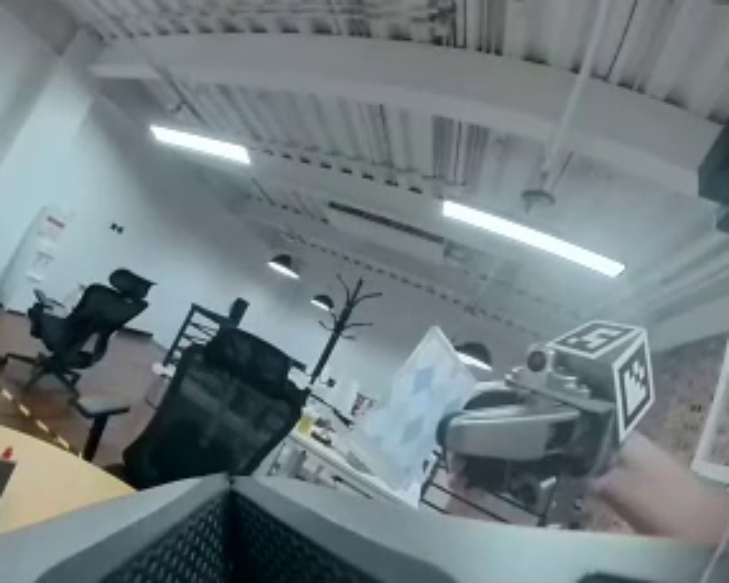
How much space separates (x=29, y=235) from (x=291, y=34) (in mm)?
3260

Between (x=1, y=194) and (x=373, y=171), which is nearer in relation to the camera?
(x=1, y=194)

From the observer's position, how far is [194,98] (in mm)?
3543

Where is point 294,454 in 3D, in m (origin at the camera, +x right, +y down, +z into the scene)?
(-0.440, 1.146, 2.562)

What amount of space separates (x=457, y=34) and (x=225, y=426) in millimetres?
2300

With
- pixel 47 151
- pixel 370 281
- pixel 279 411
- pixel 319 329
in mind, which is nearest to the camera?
pixel 279 411

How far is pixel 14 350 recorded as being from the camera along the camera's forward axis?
2.186m

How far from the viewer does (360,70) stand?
213.9 cm

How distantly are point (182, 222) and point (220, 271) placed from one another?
40.29 inches

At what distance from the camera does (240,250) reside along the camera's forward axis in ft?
17.476

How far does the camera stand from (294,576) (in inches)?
3.34

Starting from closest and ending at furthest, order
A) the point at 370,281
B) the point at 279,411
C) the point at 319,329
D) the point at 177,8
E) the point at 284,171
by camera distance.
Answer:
the point at 279,411 < the point at 177,8 < the point at 284,171 < the point at 319,329 < the point at 370,281

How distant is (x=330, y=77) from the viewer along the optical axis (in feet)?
7.125

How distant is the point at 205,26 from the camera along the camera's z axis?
2.439 meters

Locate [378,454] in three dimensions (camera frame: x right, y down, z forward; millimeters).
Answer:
(12, 103, 241)

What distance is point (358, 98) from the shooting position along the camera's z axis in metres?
2.277

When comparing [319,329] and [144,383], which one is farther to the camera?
[319,329]

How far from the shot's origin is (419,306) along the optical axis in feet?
18.707

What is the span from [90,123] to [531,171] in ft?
14.305

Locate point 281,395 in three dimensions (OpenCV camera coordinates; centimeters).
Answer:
(-29.1, 39.0, 137.7)

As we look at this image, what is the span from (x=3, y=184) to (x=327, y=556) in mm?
4099

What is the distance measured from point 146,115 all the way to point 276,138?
67.28 inches

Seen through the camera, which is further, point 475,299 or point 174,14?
point 475,299
